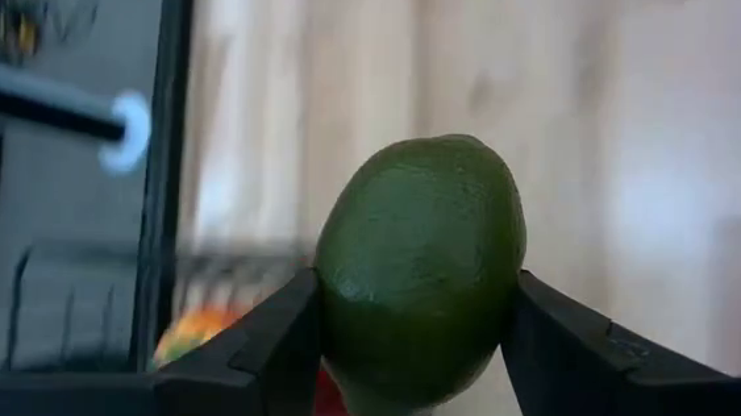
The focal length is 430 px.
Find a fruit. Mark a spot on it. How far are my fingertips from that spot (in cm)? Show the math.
Where the fingertips would meet: at (411, 286), depth ≈ 11.0 cm
Fruit: at (423, 246), depth ≈ 8.7 cm
Ahead = object depth − fingertip depth = 8.7 − 11.0 = -2.3 cm
Right of the fingertips ≈ 0.0 cm
Down from the fingertips ≈ -1.2 cm
Total distance = √(ahead² + right² + down²) = √((-2.3)² + 0.0² + (-1.2)²) = 2.6 cm
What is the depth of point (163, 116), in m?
0.397
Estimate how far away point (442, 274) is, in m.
0.086
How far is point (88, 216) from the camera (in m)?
1.758
